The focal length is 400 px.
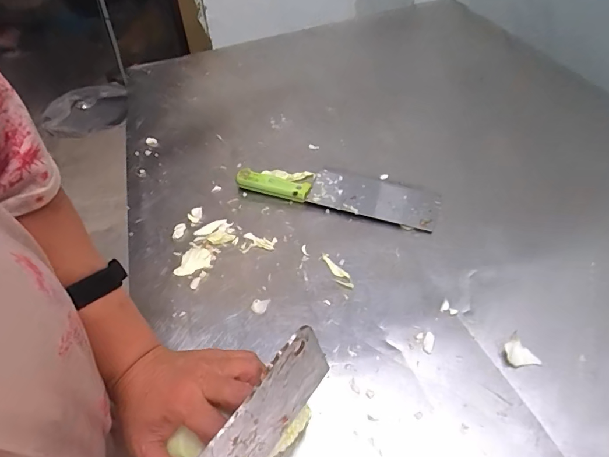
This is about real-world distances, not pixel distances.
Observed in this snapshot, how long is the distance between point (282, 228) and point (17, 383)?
0.38 m

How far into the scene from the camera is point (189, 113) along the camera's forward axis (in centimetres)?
74.1

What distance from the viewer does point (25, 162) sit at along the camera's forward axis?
0.29 meters

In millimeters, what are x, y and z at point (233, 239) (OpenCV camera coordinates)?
(-95, 15, 533)

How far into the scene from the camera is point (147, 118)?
0.74 metres

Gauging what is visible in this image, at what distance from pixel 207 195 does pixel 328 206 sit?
185mm

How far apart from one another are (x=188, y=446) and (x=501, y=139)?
2.984ft

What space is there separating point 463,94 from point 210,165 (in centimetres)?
63.1

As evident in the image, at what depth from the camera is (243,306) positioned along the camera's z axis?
0.46m

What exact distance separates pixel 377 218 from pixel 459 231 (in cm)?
10.9

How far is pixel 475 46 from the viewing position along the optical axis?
0.94 meters

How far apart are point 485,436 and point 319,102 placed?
0.62m

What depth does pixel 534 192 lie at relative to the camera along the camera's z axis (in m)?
0.94

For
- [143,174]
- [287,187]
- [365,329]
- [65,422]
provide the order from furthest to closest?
1. [143,174]
2. [287,187]
3. [365,329]
4. [65,422]

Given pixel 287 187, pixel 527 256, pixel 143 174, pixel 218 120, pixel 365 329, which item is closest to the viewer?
pixel 365 329

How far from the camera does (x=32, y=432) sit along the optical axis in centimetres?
20.2

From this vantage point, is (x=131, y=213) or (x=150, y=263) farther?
(x=131, y=213)

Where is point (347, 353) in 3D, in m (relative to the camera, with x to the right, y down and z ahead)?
(0.045, 0.133, 0.423)

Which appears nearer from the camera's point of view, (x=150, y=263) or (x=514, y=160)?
(x=150, y=263)

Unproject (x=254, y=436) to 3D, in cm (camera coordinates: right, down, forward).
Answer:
(-3.6, 15.0, 28.8)

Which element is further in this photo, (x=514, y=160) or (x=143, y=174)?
(x=514, y=160)

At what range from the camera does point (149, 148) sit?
0.69 m

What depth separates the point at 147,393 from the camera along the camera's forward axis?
1.033 ft
